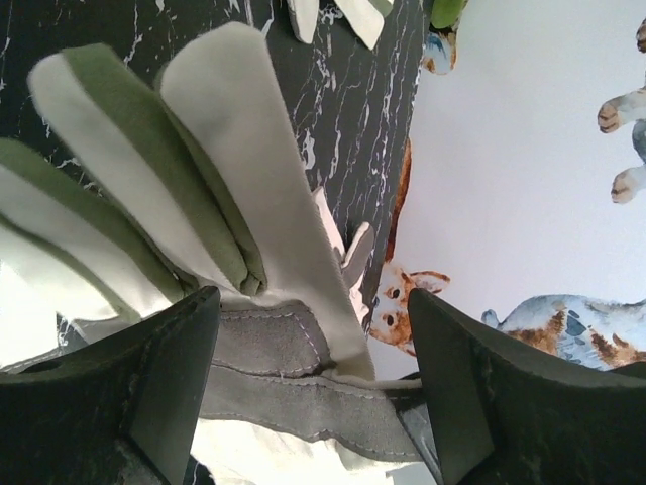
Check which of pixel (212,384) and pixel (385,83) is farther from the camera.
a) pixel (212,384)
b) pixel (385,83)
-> b)
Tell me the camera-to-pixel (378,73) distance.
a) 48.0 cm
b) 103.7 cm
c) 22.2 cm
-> a)
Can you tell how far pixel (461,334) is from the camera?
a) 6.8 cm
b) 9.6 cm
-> b)
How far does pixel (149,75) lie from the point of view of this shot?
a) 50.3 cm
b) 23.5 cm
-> b)
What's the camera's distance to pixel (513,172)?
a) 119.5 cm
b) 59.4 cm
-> b)
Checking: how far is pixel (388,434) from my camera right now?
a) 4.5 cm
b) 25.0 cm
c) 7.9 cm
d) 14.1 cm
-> d)
